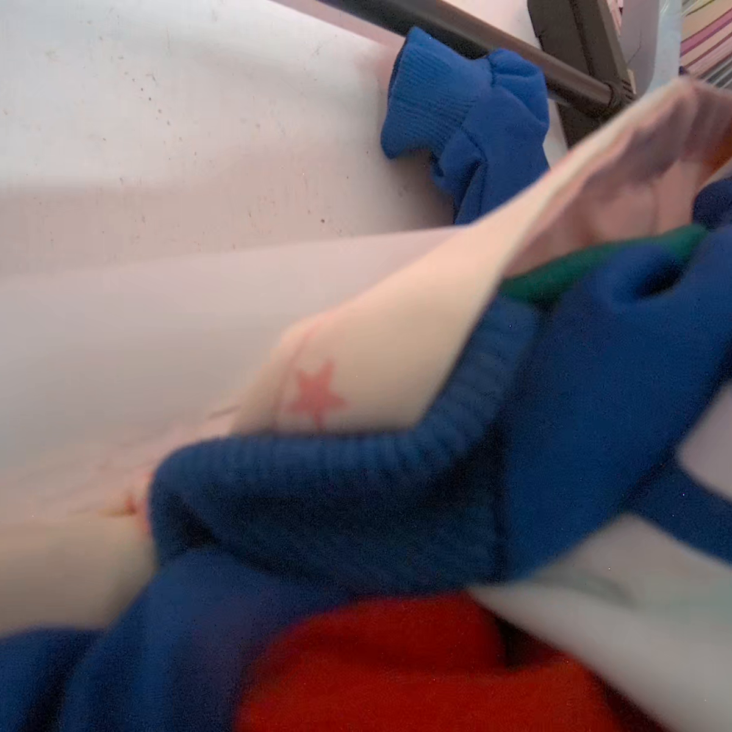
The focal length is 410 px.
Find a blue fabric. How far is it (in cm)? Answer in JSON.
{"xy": [466, 110], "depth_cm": 18.6}
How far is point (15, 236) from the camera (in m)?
0.122
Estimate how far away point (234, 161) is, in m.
0.162
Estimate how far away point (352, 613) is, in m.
0.065
